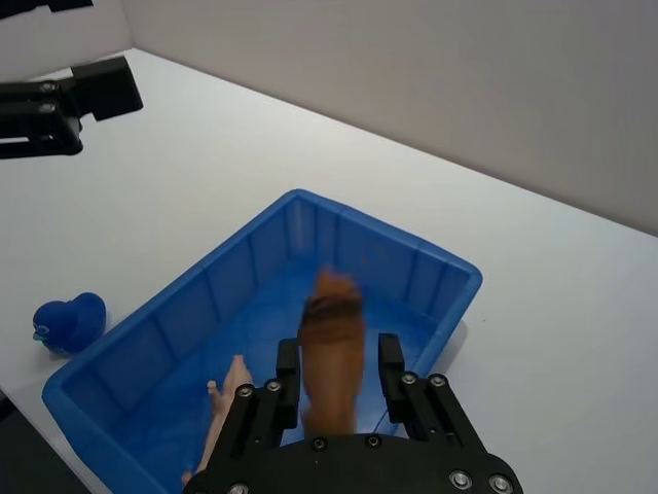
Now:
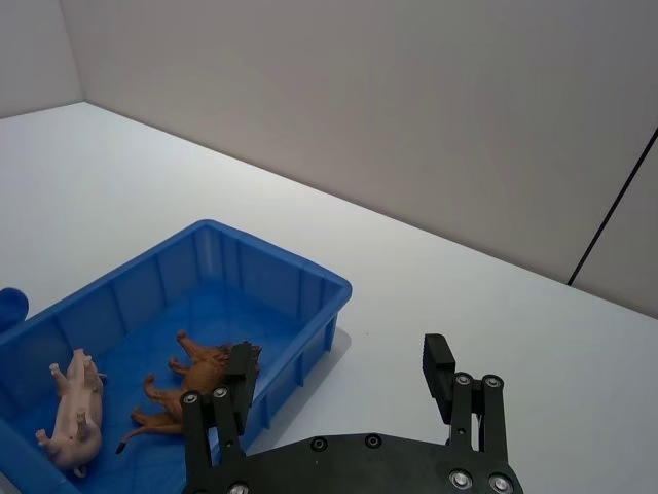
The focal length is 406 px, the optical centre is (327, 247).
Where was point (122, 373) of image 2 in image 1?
[222, 367]
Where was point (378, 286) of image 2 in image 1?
[490, 261]
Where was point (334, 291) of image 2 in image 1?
[461, 280]
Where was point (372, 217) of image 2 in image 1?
[471, 176]
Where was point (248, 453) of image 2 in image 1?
hidden
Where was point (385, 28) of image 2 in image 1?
out of view
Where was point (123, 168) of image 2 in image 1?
[189, 124]
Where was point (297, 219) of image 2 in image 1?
[385, 180]
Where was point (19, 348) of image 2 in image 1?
[119, 349]
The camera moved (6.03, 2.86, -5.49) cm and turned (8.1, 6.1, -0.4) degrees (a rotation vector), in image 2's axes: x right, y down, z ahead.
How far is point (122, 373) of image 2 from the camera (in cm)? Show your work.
Same point in image 1: (222, 367)
Lens distortion: small
With the camera's turn undone = (222, 367) rotated by (-8.1, -6.1, 0.4) degrees = (166, 437)
Disparity in y = 437 - 373 = 64 px
Pixels from centre = 437 - 247 = 190 px
Depth = (focal length · move down - pixels from centre · move ahead) / disparity = (406 · 2.86 - 190 · (-5.49)) / 64 = (1161.16 - (-1043.1)) / 64 = 2204.26 / 64 = 34.4 cm
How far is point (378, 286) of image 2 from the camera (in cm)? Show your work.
Same point in image 1: (490, 261)
Lens distortion: small
With the camera's turn undone = (490, 261) rotated by (-8.1, -6.1, 0.4) degrees = (443, 319)
Disparity in x = 443 - 378 = 65 px
Pixels from centre = 443 - 327 = 116 px
Depth = (focal length · move right - pixels from centre · move ahead) / disparity = (406 · 6.03 - 116 · (-5.49)) / 65 = (2448.18 - (-636.84)) / 65 = 3085.02 / 65 = 47.5 cm
